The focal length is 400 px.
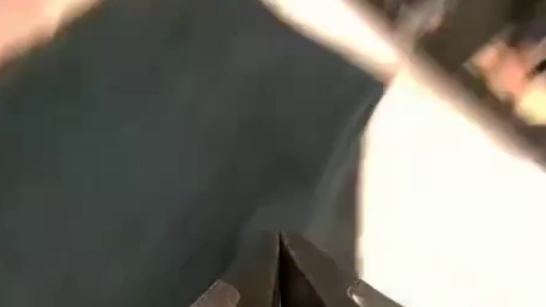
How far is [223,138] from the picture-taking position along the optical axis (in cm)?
29.6

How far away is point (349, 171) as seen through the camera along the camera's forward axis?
1.138 ft

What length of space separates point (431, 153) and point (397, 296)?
17.6 centimetres

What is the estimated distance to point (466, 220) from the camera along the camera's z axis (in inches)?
15.51

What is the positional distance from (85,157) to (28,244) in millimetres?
63

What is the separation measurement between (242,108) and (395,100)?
0.198 meters

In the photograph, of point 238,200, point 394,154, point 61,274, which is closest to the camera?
point 61,274

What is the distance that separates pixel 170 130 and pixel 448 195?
0.280 m

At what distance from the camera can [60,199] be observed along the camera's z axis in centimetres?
21.5

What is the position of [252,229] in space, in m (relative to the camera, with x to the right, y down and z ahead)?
(-0.015, 0.053, 0.268)

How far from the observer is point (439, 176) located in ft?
1.343

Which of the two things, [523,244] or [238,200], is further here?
[523,244]

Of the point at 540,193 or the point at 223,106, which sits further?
the point at 540,193

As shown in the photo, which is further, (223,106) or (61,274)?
(223,106)

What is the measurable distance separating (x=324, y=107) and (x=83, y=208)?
232 mm

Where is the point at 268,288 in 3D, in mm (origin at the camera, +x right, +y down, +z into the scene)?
(-1, 24, 69)

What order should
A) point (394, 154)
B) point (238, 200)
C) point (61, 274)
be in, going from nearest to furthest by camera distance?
point (61, 274) < point (238, 200) < point (394, 154)

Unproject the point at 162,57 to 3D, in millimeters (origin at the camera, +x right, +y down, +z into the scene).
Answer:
(-87, -75, 308)

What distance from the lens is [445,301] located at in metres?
0.325

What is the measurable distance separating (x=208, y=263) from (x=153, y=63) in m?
0.159

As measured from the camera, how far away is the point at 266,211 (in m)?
0.281

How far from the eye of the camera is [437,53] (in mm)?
512

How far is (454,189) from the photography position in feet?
1.348
